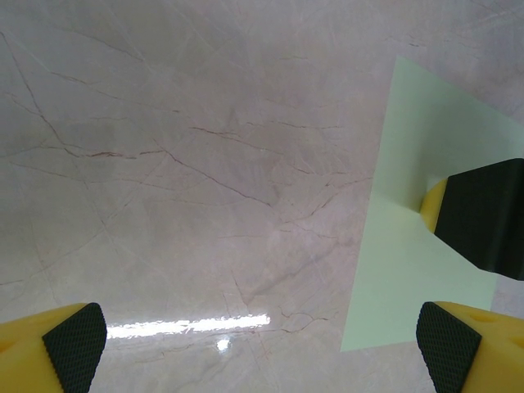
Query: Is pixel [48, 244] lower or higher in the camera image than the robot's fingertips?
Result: higher
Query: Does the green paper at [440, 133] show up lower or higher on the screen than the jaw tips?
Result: higher
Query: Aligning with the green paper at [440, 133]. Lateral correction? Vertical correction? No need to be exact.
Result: 131 mm right; 14 mm up
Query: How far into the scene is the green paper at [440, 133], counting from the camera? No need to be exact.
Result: 228 mm
